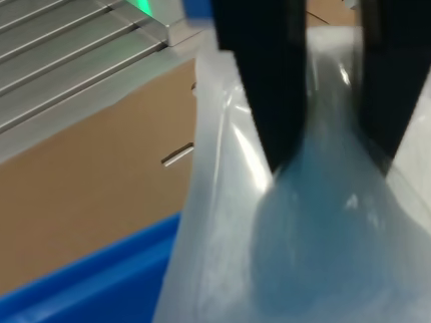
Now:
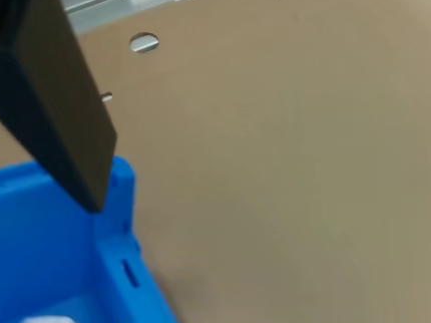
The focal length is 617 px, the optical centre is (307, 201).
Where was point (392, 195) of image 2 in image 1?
out of view
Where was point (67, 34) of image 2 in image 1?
on the gripper
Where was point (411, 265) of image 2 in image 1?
out of view
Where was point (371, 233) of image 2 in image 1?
out of view
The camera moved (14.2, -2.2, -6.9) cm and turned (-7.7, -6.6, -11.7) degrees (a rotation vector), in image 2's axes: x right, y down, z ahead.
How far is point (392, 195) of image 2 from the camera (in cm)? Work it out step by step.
Match in image 1: out of view, so can't triangulate
Depth by eye ≈ 45.2 cm
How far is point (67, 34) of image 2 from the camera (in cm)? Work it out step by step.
Match in image 1: it moves with the camera, so can't triangulate
Depth by eye ≈ 9.6 cm
